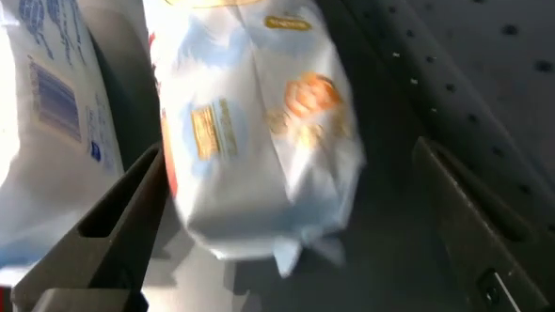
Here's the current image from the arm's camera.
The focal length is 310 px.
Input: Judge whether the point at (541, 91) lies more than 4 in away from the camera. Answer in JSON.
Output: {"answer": true}
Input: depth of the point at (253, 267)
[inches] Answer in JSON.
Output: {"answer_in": 7.2}
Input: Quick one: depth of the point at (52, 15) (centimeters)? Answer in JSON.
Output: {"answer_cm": 15.1}
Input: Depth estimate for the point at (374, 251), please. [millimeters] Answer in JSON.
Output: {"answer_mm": 187}
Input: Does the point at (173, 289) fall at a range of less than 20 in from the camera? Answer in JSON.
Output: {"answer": true}
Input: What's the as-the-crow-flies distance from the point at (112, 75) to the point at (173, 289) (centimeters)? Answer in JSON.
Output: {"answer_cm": 16.8}
